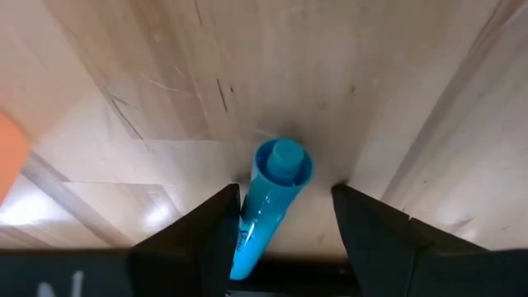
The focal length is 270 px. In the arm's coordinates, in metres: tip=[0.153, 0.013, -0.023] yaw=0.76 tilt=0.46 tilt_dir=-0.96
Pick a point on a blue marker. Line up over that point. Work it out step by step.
Blue marker: at (268, 205)
Spot straight below the gripper: (290, 196)
Gap right in the picture ≈ -0.009 m
Gap up in the picture ≈ 0.017 m (as if seen from straight overhead; perspective puts the point's pixel below the landing spot)
Picture right, in the arm's axes = (cos(yaw), sin(yaw)) = (cos(0.76), sin(0.76)) = (0.725, 0.689)
Picture up, in the arm's axes = (-sin(yaw), cos(yaw)) = (-0.689, 0.725)
Move = gap right * picture right + gap up * picture up = -0.009 * (0.725, 0.689) + 0.017 * (-0.689, 0.725) = (-0.018, 0.006) m
Goal = tip + move = (0.153, 0.013) + (-0.018, 0.006) = (0.135, 0.019) m
Length of the move = sqrt((-0.018)^2 + 0.006^2) = 0.019 m
Lined up before moving (within 0.02 m)? 0.019 < 0.02, so yes
